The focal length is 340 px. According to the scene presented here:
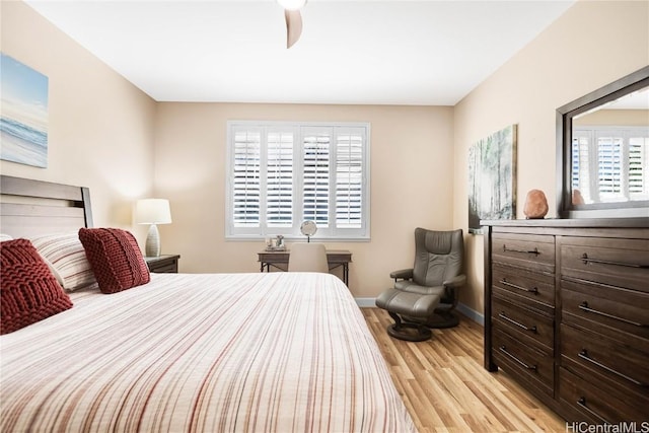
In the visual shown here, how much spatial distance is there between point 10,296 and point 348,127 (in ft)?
12.8

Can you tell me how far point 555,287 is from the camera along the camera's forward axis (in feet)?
6.32

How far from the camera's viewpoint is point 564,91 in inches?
99.0

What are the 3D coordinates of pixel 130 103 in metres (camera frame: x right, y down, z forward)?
(-2.22, -1.29, 3.87)

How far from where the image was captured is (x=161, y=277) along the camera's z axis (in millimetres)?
2578

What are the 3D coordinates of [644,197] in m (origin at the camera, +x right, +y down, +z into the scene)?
(1.74, -0.10, 1.84)

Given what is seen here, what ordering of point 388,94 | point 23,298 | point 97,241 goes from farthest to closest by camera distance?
point 388,94
point 97,241
point 23,298

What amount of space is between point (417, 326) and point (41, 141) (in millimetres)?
3633

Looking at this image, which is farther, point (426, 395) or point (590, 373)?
point (426, 395)

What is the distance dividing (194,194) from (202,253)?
31.1 inches

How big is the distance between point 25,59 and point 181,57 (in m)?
1.18

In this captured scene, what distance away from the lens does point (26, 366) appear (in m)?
0.94

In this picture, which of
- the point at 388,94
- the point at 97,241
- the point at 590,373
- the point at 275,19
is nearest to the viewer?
the point at 590,373

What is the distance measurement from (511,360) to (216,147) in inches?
157

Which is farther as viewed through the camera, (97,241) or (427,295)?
(427,295)

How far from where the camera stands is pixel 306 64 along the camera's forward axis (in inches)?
132

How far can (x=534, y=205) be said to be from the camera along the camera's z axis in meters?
2.33

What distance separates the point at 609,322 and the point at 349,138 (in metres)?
3.52

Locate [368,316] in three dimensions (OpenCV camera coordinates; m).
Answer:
(0.53, 1.21, 4.07)

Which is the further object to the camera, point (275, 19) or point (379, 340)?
point (379, 340)

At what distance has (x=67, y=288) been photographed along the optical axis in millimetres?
1933

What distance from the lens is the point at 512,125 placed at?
10.5 feet

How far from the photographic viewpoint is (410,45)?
297cm
